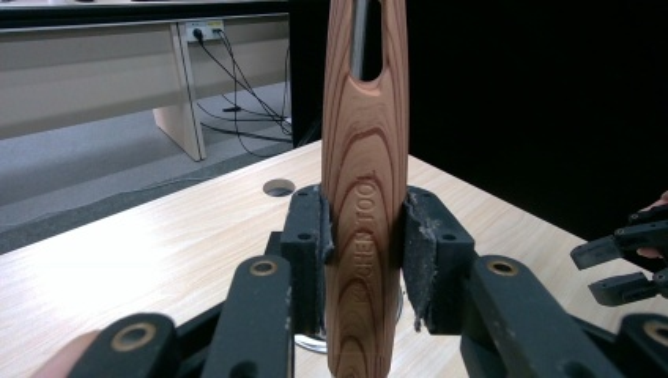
Prompt: Judging from the image, how far is the point at x=356, y=101 from the wooden handle @ x=364, y=229 (millimetres)?
Response: 35 millimeters

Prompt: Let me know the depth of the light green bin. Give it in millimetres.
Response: I don't see any light green bin in this image.

